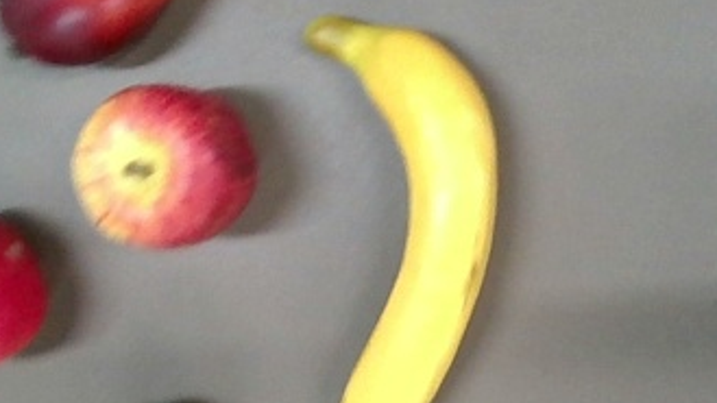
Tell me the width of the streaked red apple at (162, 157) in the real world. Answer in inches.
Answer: approximately 2.9 in
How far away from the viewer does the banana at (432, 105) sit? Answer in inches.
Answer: approximately 13.1 in
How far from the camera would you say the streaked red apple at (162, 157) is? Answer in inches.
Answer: approximately 13.1 in
